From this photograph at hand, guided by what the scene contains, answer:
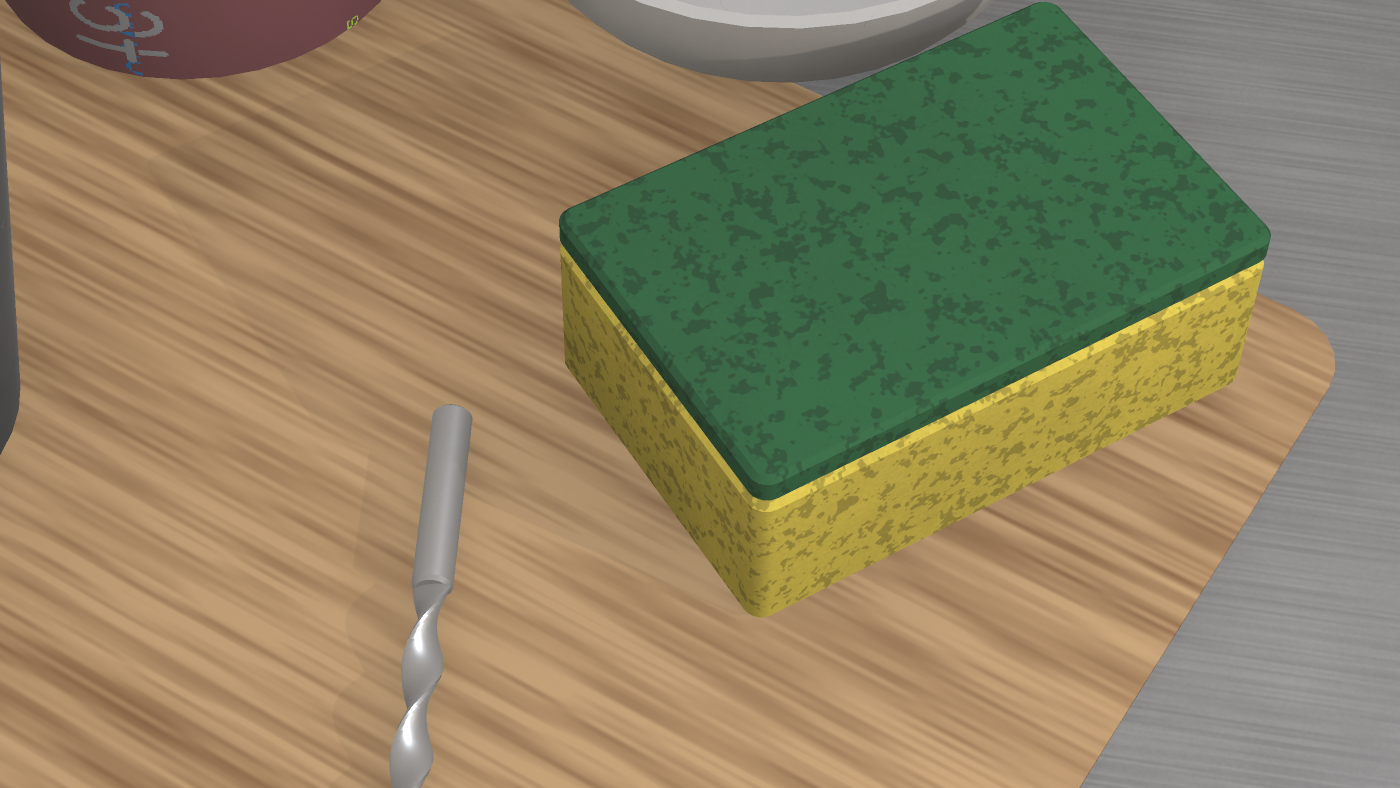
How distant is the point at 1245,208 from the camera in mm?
478

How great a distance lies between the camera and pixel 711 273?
1.537ft

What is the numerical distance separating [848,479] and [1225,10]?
158mm

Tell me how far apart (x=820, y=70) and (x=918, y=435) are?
0.290 feet

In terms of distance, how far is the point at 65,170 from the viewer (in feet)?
1.749

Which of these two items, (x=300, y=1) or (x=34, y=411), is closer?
(x=34, y=411)

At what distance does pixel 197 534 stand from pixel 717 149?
107 millimetres

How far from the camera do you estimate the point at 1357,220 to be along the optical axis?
1.738 feet

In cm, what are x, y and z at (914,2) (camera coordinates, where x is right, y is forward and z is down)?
(3.7, 50.8, -6.8)

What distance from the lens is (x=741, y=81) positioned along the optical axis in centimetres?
54.8

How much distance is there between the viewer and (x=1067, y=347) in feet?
1.519

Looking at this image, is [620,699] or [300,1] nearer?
[620,699]

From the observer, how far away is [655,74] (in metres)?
0.549

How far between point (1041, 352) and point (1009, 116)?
50mm

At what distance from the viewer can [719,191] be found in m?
0.479

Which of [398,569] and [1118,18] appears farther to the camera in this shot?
[1118,18]

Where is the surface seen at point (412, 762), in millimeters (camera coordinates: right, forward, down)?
(-44, 452, 57)
